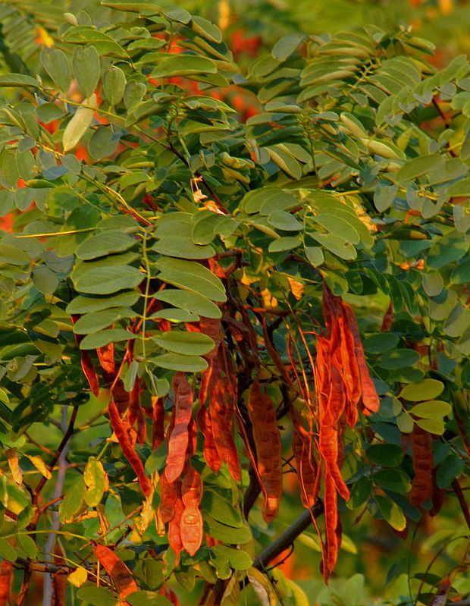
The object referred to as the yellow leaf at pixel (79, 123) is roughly 1.5 inches long.
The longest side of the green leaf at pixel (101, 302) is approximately 1.6 inches.
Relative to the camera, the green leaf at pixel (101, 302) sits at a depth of 29.5 inches.
